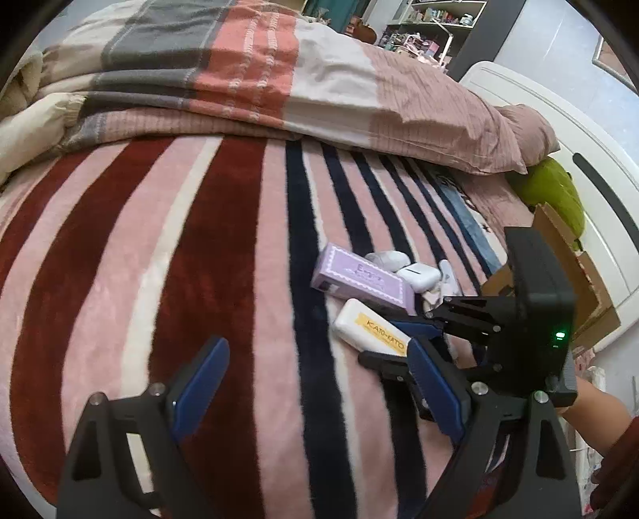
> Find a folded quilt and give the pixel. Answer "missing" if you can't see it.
(280, 80)
